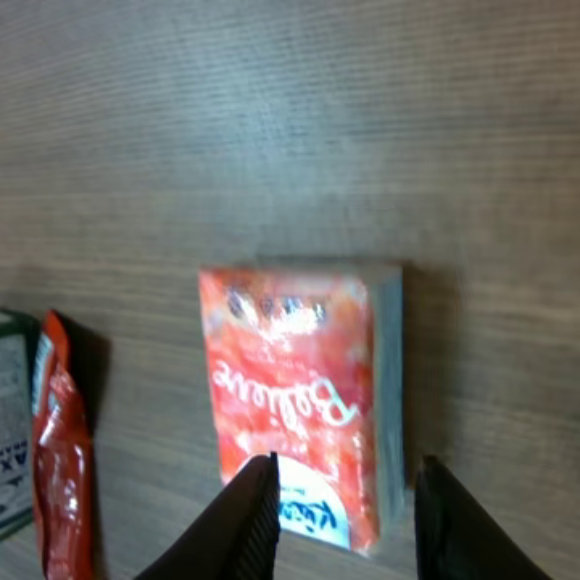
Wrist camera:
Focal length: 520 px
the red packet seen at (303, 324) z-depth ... 0.122 m
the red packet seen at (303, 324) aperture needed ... 0.050 m
